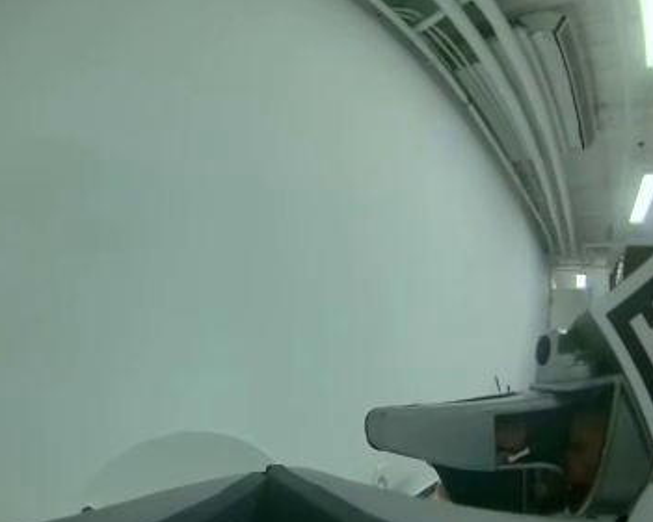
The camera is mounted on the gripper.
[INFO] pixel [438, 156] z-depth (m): 1.459
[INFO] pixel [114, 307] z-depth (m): 0.440
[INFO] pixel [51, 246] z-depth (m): 0.372
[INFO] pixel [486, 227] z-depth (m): 1.872
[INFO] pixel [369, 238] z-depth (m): 0.985
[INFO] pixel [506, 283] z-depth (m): 2.161
